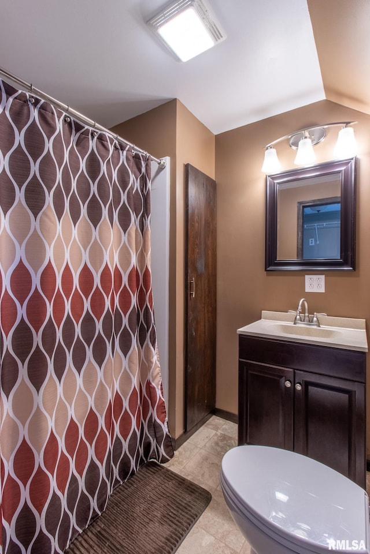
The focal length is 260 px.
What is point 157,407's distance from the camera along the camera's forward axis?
1.69m

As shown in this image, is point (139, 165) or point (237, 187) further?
point (237, 187)

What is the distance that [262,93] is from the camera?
1801 mm

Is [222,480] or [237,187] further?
[237,187]

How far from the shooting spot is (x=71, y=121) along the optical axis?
129 cm

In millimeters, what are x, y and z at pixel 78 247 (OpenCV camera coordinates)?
(-527, -144, 1308)

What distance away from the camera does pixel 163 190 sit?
185cm

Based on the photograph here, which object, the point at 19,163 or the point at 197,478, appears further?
the point at 197,478

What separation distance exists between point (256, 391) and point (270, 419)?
0.55 ft

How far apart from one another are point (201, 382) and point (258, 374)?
62cm

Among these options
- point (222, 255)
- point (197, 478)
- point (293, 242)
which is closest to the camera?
point (197, 478)

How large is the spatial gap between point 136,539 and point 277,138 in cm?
260

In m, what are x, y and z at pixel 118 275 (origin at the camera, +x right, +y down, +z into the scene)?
(-0.38, -0.01, 1.51)

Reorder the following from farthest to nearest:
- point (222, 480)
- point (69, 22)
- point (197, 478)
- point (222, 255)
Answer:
point (222, 255) > point (197, 478) > point (69, 22) > point (222, 480)

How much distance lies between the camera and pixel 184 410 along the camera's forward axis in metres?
1.92

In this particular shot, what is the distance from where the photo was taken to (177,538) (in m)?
1.24

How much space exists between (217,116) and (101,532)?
2.69 m

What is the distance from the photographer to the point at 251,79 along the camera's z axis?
1671mm

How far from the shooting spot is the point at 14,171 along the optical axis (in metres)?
1.08

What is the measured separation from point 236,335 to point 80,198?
1.59 m

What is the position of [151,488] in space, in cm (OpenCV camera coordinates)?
(-19, 122, 152)

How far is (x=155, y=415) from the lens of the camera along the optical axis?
66.6 inches

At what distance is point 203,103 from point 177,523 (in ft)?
8.37
